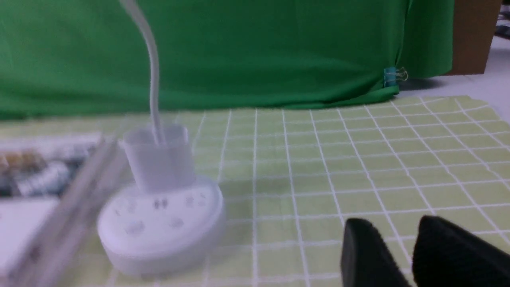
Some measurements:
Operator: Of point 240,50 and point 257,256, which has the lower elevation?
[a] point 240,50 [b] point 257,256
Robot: [b] point 257,256
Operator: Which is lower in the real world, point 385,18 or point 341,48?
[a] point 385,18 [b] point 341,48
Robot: [b] point 341,48
